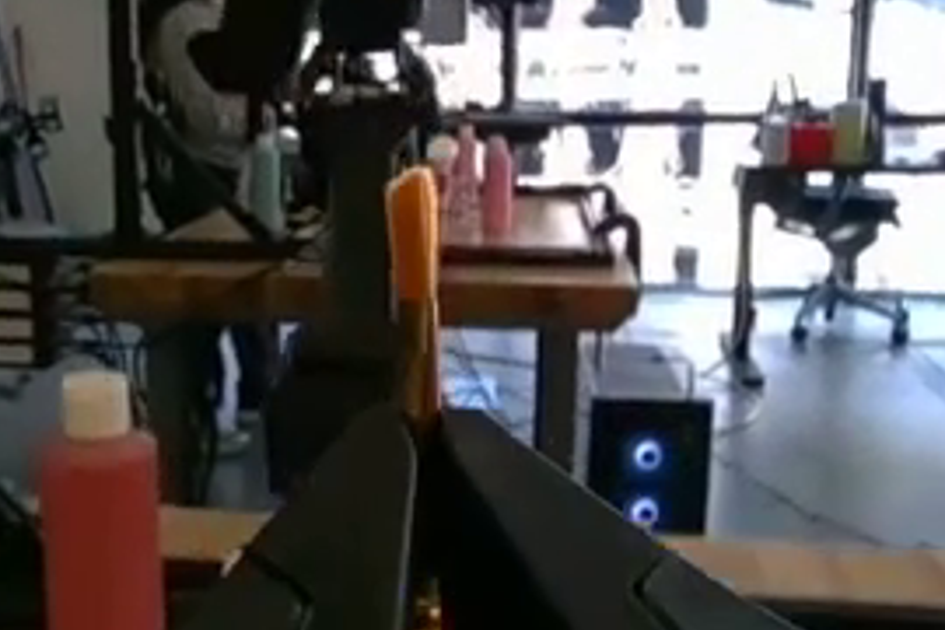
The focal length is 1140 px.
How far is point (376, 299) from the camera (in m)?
0.586
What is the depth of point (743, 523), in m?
2.704
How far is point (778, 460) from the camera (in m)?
3.112
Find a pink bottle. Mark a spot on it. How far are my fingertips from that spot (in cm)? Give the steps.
Where the fingertips would meet: at (443, 466), depth ≈ 10.9 cm
Pink bottle: at (99, 460), depth ≈ 45.8 cm
Ahead = object depth - fingertip depth = 45.8 - 10.9 = 34.9 cm
Right of the fingertips ≈ -10.5 cm
Down from the fingertips ≈ 5.7 cm
Straight-line distance = √(ahead² + right² + down²) = √(34.9² + (-10.5)² + 5.7²) = 36.9 cm
